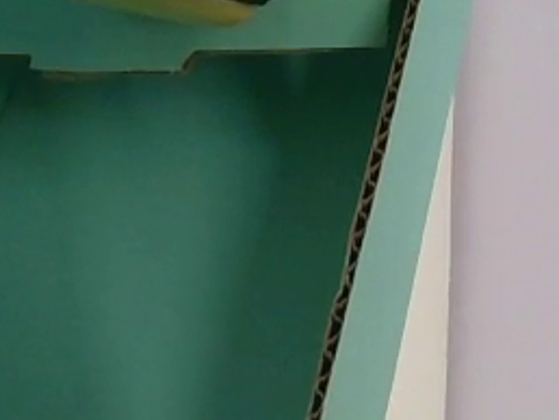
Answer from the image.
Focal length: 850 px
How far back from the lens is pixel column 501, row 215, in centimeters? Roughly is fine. around 48 cm
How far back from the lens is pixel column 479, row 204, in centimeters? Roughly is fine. around 48 cm
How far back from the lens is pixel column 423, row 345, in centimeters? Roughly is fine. around 46 cm
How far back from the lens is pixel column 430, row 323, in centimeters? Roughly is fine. around 47 cm
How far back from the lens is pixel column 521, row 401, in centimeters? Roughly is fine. around 47 cm
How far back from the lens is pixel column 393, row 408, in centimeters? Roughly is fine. around 42 cm
